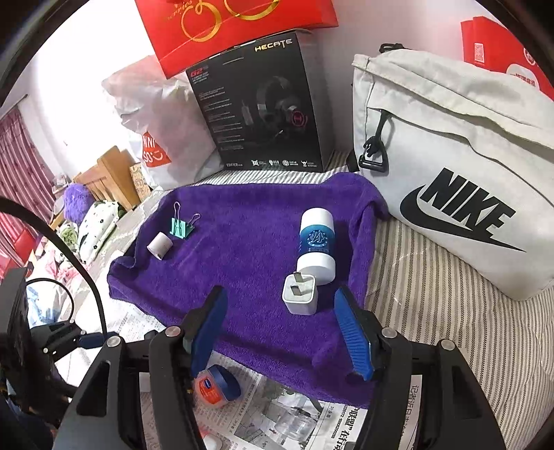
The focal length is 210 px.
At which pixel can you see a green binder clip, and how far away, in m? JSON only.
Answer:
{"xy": [182, 227], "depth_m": 0.299}

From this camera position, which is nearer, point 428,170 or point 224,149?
point 428,170

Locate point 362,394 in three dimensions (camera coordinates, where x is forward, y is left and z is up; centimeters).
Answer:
(10.4, -5.3, -10.4)

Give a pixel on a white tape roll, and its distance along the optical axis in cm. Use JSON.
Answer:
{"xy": [160, 245], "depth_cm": 27.4}

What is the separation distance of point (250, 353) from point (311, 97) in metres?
0.306

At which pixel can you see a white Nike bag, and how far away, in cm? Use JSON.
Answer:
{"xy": [450, 166], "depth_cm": 13.6}

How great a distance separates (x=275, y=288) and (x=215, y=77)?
12.97 inches

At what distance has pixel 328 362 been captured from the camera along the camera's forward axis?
0.406 feet

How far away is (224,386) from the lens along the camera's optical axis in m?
0.138

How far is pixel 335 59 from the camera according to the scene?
0.249 metres

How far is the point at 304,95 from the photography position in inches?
9.79

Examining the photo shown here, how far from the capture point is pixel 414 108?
0.148m

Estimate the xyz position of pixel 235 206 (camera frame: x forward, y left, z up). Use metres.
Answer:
(0.313, 0.069, 0.044)

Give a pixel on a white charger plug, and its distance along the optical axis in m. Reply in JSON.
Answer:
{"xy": [300, 294], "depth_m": 0.170}

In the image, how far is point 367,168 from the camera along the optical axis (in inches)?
8.21

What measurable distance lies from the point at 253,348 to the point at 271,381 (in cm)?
3.4

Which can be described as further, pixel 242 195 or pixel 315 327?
pixel 242 195

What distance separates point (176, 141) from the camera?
1.102ft

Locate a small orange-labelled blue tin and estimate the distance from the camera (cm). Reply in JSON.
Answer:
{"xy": [218, 384], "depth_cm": 13.9}

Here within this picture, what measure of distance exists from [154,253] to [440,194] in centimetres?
35.5

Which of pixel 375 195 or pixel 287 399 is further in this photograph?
pixel 375 195

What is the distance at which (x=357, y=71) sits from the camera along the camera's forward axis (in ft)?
0.566

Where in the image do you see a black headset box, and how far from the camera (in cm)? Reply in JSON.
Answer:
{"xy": [260, 111], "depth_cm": 29.3}
